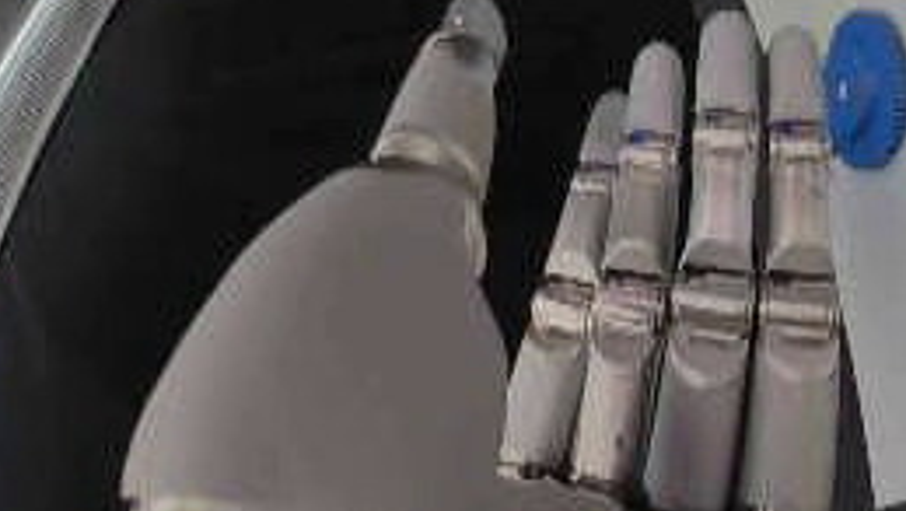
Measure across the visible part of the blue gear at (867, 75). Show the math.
Real size: about 5.8 cm
Edge pixels: (867, 12), (867, 169)
Apparent size = 169 - 12 = 157 px
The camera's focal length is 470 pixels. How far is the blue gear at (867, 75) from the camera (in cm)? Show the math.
Distance from the camera = focal length * real size / apparent size = 470 * 5.8 / 157 = 17.4 cm
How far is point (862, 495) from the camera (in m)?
0.18
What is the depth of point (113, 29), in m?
1.42
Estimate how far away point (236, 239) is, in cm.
90.0
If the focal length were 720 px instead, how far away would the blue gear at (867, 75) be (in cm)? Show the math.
Distance from the camera = focal length * real size / apparent size = 720 * 5.8 / 157 = 26.6 cm
